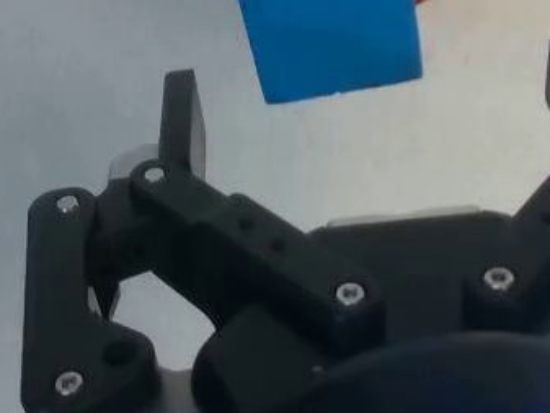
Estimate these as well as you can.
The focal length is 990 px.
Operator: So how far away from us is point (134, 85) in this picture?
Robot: approximately 42.0 cm
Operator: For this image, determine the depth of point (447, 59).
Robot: approximately 41.1 cm
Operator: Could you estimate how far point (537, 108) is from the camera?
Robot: approximately 42.6 cm
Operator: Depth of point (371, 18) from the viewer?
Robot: approximately 28.0 cm
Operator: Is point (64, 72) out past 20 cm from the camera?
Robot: yes
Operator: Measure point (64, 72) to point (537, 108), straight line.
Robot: approximately 20.1 cm
